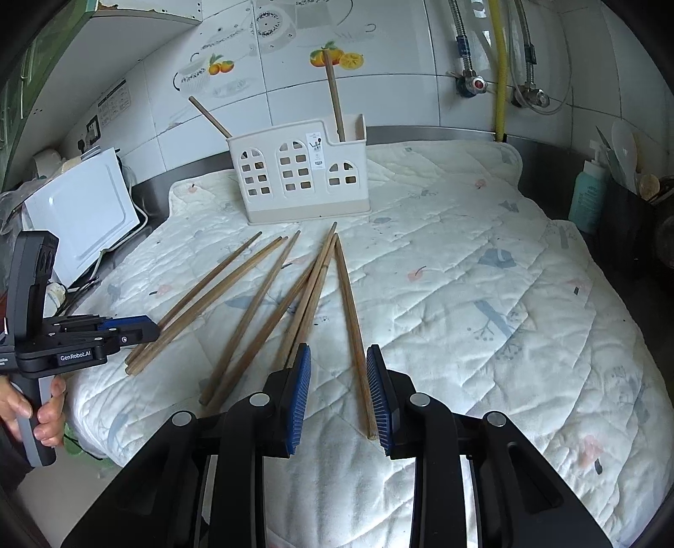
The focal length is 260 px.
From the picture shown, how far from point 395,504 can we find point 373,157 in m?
0.488

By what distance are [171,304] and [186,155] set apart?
46.5 cm

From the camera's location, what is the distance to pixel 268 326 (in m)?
0.204

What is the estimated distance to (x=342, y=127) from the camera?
28.1cm

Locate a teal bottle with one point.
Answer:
[588, 198]

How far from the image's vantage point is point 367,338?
0.185 meters

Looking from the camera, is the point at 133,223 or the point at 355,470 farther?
the point at 133,223

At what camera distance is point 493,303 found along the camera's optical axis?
189 millimetres

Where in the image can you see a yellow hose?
[501,63]

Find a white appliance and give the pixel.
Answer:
(80, 219)

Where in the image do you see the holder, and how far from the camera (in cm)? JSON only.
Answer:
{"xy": [295, 177], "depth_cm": 33.1}

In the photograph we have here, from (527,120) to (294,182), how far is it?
0.481m

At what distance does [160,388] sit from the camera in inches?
6.43

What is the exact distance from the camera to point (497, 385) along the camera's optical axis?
13.5cm

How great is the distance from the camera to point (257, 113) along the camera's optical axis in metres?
0.433

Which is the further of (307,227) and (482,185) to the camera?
(482,185)

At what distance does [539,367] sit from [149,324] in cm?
31.9

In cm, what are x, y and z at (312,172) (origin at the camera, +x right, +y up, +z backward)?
(-3.1, 15.4, -32.4)

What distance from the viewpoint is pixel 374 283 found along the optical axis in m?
0.233

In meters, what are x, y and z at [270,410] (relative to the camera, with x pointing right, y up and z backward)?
(-0.020, -0.038, -0.071)

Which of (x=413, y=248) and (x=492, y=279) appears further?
(x=413, y=248)
